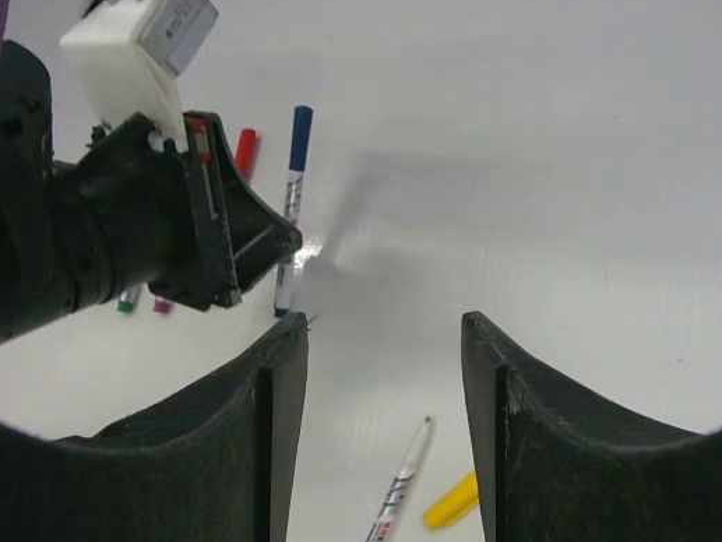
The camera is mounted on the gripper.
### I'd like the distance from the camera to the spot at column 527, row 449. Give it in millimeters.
It's roughly 78 mm from the lens.

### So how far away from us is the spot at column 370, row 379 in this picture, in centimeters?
It's about 35.1 cm away.

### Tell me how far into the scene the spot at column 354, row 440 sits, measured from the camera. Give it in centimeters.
I'd say 34.1 cm.

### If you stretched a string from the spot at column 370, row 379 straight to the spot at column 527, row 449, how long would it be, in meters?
It comes to 0.277 m.

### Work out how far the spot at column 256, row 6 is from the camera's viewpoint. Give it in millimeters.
Approximately 494 mm.

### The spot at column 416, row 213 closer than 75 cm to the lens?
Yes

